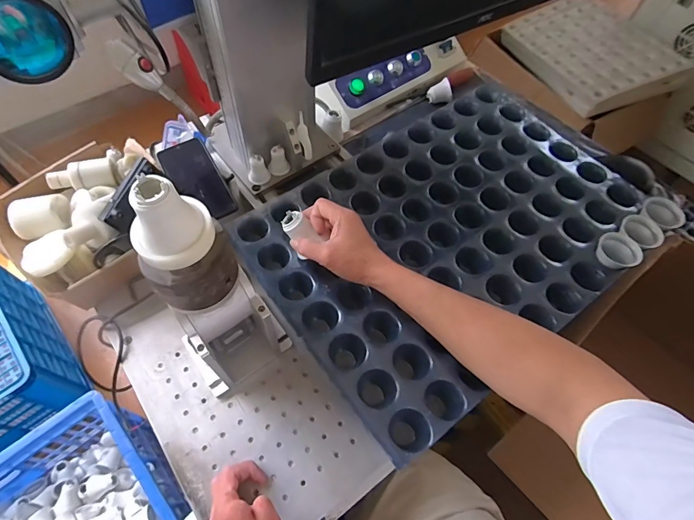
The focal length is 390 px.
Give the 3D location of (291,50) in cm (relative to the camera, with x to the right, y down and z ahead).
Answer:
(-7.3, -27.0, 50.2)

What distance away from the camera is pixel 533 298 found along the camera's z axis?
0.53 meters

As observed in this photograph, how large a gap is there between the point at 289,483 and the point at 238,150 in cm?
47.7

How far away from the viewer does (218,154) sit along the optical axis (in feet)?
2.11

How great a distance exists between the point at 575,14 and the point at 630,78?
415mm

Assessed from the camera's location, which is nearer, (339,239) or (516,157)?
(339,239)

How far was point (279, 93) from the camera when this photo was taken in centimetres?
54.5

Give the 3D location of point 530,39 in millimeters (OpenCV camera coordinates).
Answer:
(749, -912, 1698)

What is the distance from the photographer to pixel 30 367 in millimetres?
962

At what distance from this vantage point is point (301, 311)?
49.1 cm

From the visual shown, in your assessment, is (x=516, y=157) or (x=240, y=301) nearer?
(x=240, y=301)

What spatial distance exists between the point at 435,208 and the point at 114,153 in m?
0.52

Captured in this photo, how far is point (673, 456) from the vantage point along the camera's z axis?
29.8 centimetres

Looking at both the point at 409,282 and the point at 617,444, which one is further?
the point at 409,282

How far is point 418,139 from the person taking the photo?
661mm

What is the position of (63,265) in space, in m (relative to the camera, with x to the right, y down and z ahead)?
(-0.378, 0.008, 0.494)

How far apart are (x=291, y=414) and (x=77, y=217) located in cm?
38.8

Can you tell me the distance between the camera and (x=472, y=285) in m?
0.53

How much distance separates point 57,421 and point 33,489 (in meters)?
0.19

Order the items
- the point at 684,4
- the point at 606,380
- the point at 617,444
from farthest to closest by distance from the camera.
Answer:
the point at 684,4
the point at 606,380
the point at 617,444

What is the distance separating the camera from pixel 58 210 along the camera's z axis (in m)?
0.54

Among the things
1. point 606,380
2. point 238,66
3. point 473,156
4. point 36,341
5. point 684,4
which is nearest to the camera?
point 606,380

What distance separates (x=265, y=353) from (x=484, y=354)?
27.2 centimetres
